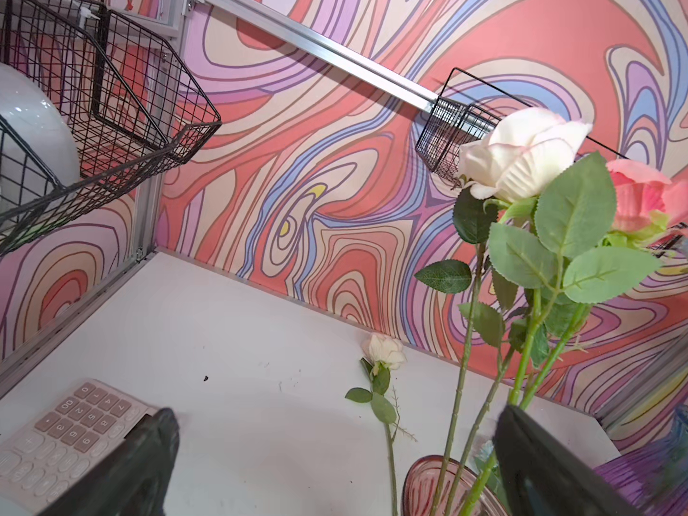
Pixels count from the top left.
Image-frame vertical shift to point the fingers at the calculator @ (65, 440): down
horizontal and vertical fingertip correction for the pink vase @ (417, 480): right 68 mm, down 178 mm
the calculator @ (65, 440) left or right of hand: left
